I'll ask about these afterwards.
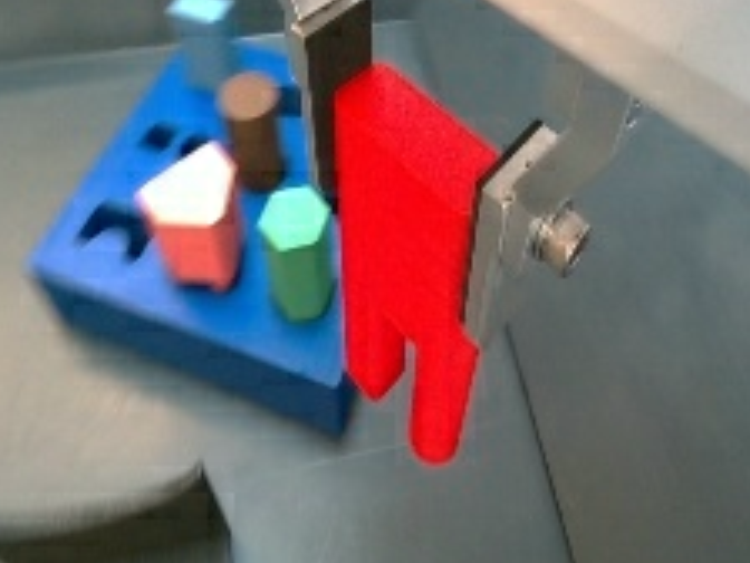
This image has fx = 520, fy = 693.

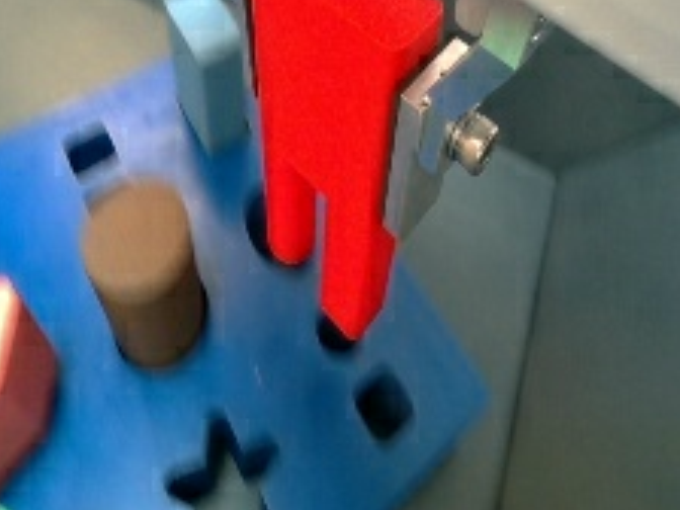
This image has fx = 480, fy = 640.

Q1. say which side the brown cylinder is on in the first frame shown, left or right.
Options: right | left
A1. left

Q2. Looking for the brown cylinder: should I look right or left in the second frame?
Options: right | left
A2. left

